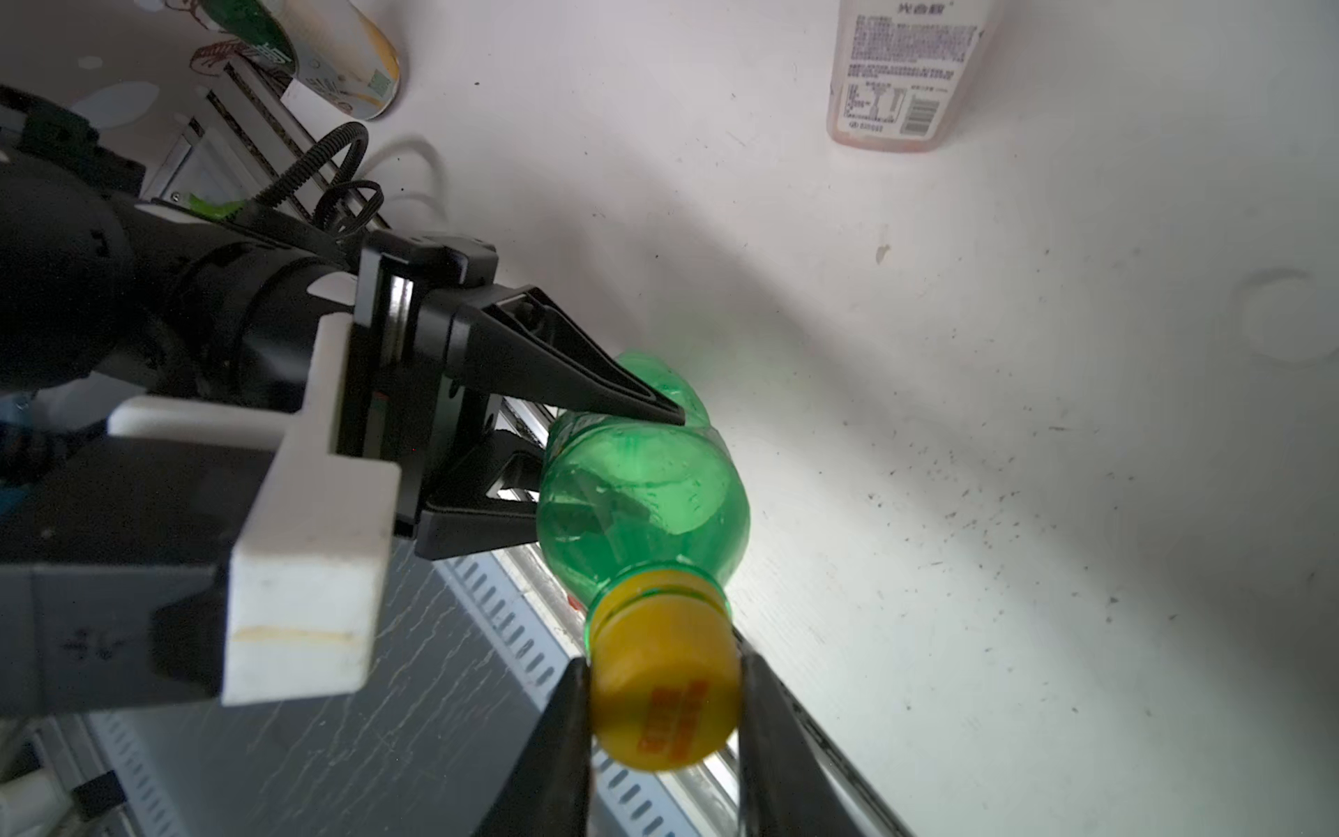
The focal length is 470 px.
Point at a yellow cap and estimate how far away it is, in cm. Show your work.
Position in the image: (662, 640)
Edge pixels: (591, 671), (740, 669)
Span in the image = sqrt((740 - 591)^2 + (671 - 669)^2) = 149 px
Physical span: about 2.7 cm
Depth = focal length * physical span / span in the image = 470 * 2.7 / 149 = 8.5 cm
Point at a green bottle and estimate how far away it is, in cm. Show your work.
Position in the image: (644, 503)
Edge pixels: (565, 585), (748, 533)
Span in the image = sqrt((748 - 565)^2 + (585 - 533)^2) = 190 px
Physical span: about 5.1 cm
Depth = focal length * physical span / span in the image = 470 * 5.1 / 190 = 12.6 cm
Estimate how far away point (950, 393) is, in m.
0.27
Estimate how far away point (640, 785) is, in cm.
30.4
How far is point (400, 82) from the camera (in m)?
0.37
